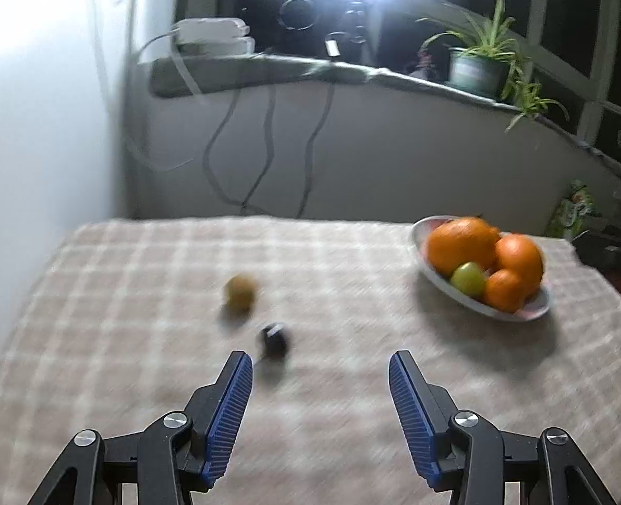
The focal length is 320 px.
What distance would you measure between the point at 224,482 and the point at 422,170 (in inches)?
27.46

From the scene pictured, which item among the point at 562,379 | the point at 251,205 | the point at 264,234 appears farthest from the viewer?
the point at 251,205

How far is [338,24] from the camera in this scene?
59.7 centimetres

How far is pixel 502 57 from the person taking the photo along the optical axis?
561 mm

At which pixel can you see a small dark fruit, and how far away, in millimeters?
[274,340], 220 millimeters

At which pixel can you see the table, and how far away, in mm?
(327, 450), 165 mm

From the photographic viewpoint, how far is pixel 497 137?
0.655m

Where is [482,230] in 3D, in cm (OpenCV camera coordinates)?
(16.5, -2.4, 27.7)

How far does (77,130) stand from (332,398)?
0.463m

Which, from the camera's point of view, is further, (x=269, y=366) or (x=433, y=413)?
(x=269, y=366)

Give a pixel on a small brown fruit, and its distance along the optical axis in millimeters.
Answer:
[239,290], 253 millimeters

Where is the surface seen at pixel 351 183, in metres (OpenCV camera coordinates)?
(0.088, -0.151, 0.683)

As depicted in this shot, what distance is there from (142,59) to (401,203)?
2.132ft

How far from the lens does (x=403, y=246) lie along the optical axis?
37.4 cm

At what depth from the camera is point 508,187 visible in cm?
74.3

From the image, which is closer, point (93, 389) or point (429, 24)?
point (93, 389)

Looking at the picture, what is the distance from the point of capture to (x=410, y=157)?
66.4cm

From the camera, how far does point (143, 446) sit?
6.0 cm

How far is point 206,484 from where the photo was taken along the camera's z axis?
5.9cm

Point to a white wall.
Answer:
[14, 136]

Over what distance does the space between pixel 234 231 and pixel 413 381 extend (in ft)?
0.979
